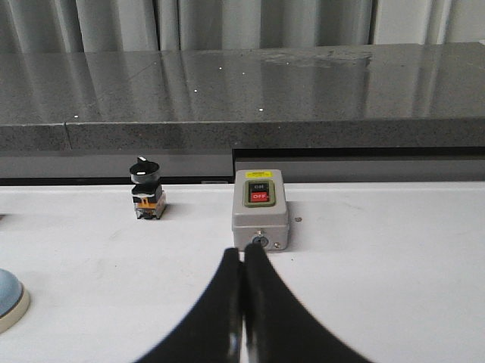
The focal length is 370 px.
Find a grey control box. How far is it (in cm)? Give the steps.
Location: (260, 209)
Opposite edges: (233, 209), (287, 209)
Apparent size = 287 - 233 = 54 px
True size ≈ 5.6 cm
Depth = focal length * true size / apparent size = 370 * 5.6 / 54 = 38.4 cm
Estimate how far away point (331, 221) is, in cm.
44.3
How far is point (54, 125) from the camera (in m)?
0.502
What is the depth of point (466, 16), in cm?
98.2
